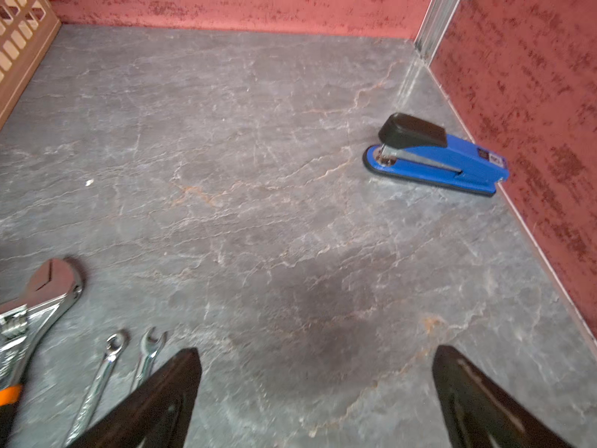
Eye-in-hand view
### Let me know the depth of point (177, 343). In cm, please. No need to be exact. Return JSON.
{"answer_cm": 20}

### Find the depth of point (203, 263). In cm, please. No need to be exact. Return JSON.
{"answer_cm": 23}

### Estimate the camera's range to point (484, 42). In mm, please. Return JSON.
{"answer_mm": 365}

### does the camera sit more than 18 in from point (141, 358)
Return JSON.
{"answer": false}

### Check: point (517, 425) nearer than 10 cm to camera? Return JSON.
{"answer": true}

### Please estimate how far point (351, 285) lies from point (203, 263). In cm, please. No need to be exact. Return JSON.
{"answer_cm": 14}

